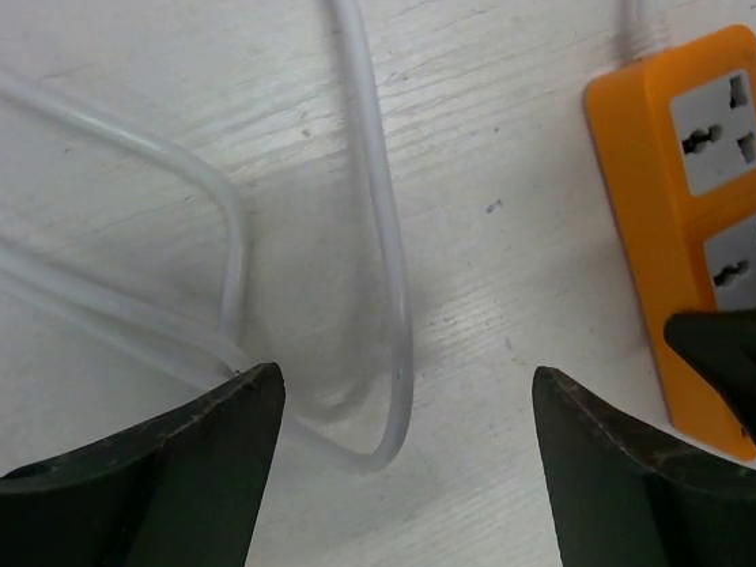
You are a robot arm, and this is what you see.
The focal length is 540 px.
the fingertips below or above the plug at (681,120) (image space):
below
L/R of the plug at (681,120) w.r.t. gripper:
right
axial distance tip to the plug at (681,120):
3 inches
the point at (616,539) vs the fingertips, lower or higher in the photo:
lower
